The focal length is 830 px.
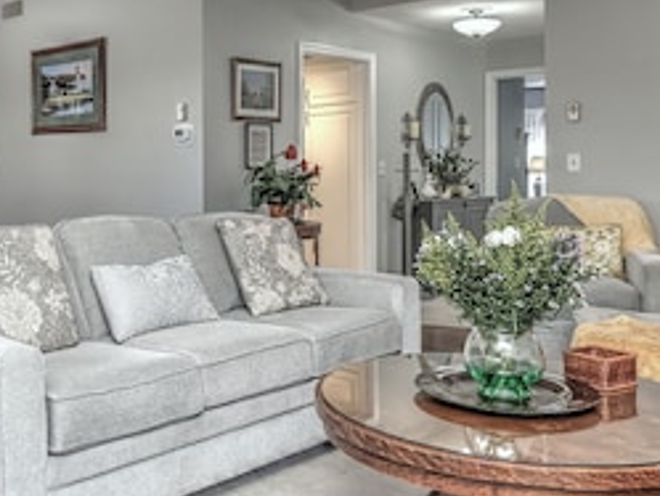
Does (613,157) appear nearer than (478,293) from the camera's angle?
No

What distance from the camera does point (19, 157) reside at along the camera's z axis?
6768 millimetres

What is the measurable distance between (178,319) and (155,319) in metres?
0.13

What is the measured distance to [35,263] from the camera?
9.48ft

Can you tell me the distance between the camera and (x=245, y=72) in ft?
19.0

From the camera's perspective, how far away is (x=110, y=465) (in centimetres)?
249

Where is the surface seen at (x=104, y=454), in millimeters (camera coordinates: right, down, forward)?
(-679, 616, 2468)

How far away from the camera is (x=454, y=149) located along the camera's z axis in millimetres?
8390

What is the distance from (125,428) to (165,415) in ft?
0.53

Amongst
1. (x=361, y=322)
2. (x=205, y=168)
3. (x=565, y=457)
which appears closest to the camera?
(x=565, y=457)

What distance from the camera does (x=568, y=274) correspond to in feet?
7.75

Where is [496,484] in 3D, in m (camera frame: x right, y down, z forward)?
(0.35, 0.51, 1.98)

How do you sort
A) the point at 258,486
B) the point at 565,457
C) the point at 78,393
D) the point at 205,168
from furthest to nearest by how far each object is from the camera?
1. the point at 205,168
2. the point at 258,486
3. the point at 78,393
4. the point at 565,457

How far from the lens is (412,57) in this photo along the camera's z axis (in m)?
7.70

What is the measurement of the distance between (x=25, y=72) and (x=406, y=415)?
18.2 feet

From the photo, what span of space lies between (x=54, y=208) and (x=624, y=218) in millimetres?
4129

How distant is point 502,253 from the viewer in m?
2.32

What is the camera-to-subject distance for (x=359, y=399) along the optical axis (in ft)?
7.86

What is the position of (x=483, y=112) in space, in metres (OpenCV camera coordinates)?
(1.53, -1.42, 8.98)

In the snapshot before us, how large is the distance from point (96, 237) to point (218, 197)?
237 cm

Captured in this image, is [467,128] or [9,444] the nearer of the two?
[9,444]

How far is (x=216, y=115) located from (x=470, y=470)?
13.1 ft

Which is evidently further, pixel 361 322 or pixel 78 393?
pixel 361 322
